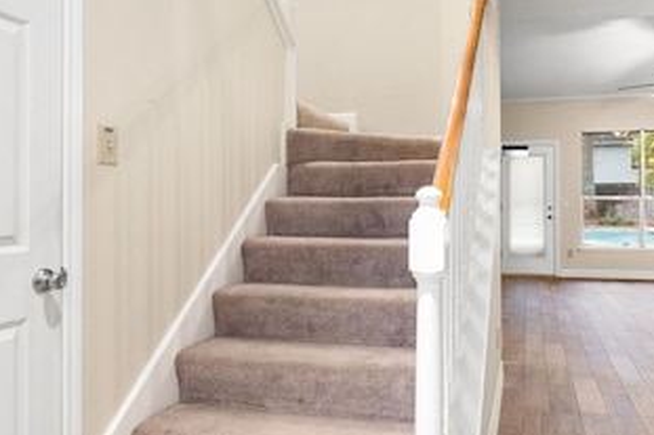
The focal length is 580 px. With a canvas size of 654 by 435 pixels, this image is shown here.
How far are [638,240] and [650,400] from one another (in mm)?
5250

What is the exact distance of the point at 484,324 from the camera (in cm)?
207

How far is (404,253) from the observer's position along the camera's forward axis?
236cm

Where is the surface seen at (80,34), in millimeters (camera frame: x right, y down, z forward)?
(-693, -532, 1748)

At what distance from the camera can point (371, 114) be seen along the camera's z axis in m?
4.36

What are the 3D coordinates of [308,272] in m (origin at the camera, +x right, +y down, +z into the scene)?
(-0.06, 0.23, 2.54)

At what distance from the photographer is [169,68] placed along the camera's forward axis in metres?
2.16

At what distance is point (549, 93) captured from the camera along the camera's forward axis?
7.85m

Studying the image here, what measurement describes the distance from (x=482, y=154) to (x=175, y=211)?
4.52 ft

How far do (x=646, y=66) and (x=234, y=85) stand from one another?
6.35 m

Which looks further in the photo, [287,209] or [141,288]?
[287,209]

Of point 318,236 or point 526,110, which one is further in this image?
point 526,110

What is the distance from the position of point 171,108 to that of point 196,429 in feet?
3.63

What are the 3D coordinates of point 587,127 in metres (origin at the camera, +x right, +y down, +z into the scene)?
(3.75, -1.30, 7.82)

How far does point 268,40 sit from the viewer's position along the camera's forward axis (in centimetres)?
297

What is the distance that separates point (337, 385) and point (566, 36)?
576cm

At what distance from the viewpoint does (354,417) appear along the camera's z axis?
1.98m

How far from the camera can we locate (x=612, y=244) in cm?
781

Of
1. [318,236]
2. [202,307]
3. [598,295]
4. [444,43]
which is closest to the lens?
[202,307]

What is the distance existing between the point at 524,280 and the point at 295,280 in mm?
6201

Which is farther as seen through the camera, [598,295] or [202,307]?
[598,295]

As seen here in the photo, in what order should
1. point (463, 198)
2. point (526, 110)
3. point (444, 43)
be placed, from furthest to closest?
point (526, 110) > point (444, 43) > point (463, 198)

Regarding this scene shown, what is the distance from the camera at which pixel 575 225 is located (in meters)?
7.92
